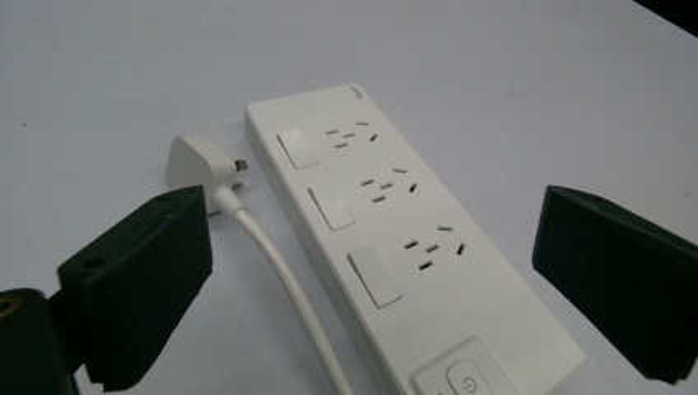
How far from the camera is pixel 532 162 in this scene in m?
0.276

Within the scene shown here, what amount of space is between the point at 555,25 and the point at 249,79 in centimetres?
39.8

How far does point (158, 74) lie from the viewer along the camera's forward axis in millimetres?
268

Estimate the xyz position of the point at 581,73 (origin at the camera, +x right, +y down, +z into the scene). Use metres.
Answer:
(0.249, -0.134, 0.380)

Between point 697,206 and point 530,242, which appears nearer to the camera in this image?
point 530,242

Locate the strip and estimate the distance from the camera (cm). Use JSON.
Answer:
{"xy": [395, 247], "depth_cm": 17.9}

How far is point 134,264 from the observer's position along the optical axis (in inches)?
2.59

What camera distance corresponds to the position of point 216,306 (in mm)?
171

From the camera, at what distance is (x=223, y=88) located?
0.270m

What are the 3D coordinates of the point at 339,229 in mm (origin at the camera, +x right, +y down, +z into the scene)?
(-5, 16, 181)

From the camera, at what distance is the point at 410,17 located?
15.36 inches

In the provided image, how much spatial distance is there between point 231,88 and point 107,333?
24.2 cm

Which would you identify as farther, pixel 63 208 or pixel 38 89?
pixel 38 89

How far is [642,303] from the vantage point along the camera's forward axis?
70 millimetres

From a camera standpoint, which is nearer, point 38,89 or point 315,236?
point 315,236

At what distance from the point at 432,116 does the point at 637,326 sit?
23.8cm

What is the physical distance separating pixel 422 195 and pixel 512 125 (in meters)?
0.148

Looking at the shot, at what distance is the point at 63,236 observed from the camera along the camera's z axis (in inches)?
7.09

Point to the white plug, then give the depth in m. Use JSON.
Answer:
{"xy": [201, 162], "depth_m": 0.179}
